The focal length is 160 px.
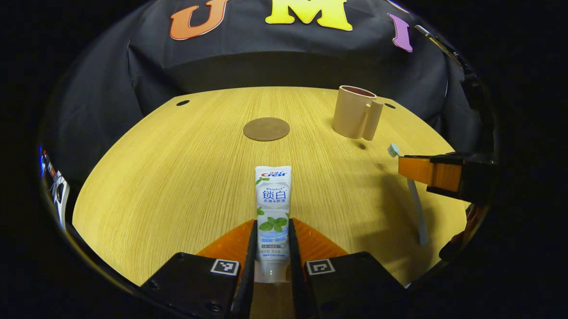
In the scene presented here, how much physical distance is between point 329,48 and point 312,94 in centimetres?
23.8

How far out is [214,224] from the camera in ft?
0.44

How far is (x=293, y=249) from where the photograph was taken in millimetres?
90

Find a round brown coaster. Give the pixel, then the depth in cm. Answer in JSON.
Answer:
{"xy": [266, 129], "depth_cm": 26.5}

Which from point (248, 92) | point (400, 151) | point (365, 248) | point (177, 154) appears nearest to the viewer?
point (365, 248)

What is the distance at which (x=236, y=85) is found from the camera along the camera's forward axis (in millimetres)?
475

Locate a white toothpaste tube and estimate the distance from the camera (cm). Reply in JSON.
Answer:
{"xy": [272, 209], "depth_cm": 12.9}

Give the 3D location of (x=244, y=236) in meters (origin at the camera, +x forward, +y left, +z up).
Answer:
(0.107, 0.032, -0.072)

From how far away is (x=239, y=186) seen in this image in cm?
17.4

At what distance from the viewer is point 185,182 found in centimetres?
16.9

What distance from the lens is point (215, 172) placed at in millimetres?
187

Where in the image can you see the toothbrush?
(419, 209)

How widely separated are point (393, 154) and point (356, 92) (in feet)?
0.48

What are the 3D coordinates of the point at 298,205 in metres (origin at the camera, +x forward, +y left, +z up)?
(0.158, -0.016, -0.057)

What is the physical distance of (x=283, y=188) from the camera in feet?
0.46

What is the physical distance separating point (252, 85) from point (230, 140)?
0.36 m

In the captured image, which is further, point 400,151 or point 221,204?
point 400,151

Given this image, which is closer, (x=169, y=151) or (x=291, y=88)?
(x=169, y=151)

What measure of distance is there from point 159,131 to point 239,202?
11.74 inches

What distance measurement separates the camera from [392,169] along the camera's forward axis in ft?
0.66
